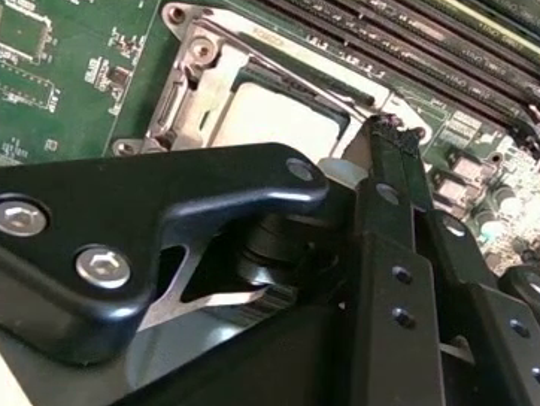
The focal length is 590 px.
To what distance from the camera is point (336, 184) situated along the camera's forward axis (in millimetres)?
123

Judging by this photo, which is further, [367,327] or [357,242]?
[357,242]

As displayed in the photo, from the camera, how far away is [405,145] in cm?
15.1

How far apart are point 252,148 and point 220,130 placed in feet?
0.320

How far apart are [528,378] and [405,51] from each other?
0.141m

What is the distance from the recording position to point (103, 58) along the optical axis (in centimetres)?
21.0

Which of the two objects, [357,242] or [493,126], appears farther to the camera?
[493,126]

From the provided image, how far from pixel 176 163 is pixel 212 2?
0.112 m

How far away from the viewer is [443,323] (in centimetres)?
10.1

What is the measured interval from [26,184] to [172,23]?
0.131 meters

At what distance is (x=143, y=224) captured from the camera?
0.280ft

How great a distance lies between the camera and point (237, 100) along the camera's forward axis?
0.205 m

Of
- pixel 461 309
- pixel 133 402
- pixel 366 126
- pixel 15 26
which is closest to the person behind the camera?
pixel 133 402

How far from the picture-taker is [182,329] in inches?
10.18

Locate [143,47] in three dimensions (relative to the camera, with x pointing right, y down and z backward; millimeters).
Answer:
(-43, -53, -206)

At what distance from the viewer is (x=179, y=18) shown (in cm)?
20.1

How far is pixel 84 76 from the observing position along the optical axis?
214mm

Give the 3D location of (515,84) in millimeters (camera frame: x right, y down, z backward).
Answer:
(86, -42, -197)

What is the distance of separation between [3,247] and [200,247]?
3.5 centimetres

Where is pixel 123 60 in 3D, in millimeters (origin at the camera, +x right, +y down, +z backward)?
(-50, -49, -210)

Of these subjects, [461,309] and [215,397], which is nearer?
[215,397]

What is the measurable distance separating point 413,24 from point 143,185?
133 millimetres

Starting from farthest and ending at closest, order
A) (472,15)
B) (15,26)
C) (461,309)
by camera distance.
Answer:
(15,26), (472,15), (461,309)
